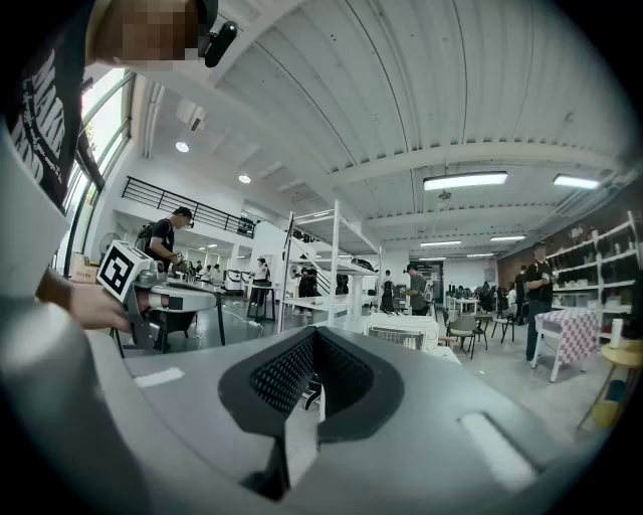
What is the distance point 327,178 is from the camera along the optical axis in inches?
90.73

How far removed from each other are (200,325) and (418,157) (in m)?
4.35

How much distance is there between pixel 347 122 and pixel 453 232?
4.89m

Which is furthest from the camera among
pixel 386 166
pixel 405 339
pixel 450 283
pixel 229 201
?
pixel 229 201

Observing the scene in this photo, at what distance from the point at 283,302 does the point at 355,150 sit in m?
2.08

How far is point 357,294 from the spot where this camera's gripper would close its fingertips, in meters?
3.18

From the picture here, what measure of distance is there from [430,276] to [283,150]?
6.40 m

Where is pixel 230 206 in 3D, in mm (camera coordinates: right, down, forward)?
(-4180, -2162, 6253)

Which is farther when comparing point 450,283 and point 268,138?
point 450,283

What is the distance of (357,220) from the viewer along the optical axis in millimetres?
3416

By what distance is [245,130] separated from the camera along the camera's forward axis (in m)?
1.33

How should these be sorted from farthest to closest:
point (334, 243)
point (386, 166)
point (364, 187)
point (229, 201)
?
1. point (229, 201)
2. point (364, 187)
3. point (386, 166)
4. point (334, 243)

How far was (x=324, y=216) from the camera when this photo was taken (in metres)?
1.52

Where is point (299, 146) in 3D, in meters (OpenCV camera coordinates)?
(-0.279, -1.430, 1.769)

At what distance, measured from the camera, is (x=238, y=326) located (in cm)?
253.1

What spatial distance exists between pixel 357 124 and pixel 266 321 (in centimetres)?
367.2

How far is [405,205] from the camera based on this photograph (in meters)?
3.00

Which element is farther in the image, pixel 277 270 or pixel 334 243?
pixel 277 270

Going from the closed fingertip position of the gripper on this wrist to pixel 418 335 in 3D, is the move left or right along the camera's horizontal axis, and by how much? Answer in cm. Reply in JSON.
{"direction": "right", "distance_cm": 57.7}

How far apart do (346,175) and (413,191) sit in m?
1.39

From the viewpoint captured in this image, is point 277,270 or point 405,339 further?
point 277,270

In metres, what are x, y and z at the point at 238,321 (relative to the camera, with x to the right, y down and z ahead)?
(-1.718, 1.424, 2.784)

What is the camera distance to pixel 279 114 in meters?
1.29

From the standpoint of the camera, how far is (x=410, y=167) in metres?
1.64

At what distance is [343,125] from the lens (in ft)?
4.62

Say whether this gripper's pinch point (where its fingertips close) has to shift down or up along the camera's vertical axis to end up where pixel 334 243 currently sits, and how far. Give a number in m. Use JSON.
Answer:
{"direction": "up", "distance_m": 0.136}

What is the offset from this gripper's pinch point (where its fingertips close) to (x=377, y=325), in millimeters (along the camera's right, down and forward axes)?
(340, 371, 705)
